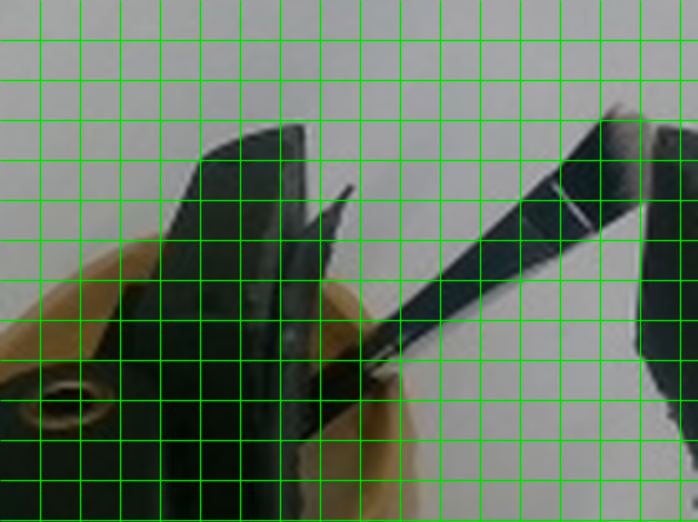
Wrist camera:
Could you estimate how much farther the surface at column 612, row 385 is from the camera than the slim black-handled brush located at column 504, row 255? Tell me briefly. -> Around 9.7 cm, I think.
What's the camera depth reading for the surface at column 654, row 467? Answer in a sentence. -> Its depth is about 24.6 cm.
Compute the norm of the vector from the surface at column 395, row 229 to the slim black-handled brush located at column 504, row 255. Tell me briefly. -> About 11.6 cm, straight-line.
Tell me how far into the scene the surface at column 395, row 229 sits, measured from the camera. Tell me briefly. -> Depth: 27.3 cm.
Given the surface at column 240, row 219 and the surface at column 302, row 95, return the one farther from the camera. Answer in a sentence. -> The surface at column 302, row 95 is deeper.
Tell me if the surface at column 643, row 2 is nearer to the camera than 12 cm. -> No.
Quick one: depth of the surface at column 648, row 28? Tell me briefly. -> 29.5 cm, roughly.
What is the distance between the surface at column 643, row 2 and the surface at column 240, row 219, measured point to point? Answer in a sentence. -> It comes to 23.6 cm.
